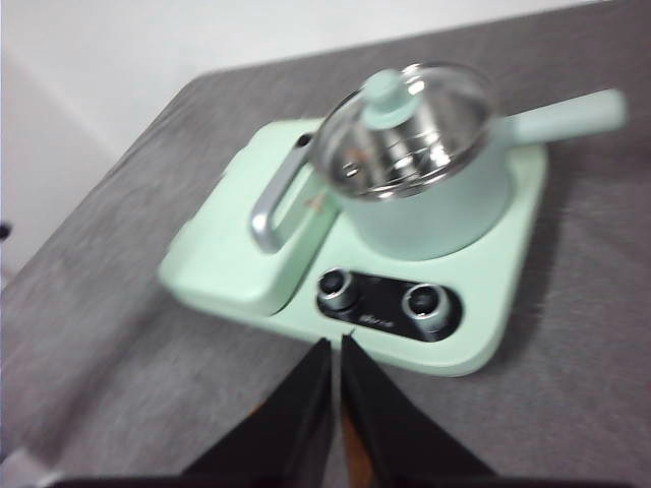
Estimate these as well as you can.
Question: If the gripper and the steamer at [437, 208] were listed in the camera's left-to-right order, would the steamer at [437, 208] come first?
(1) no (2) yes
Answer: (1) no

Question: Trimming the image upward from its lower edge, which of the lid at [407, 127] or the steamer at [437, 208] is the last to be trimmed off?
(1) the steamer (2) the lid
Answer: (2) the lid

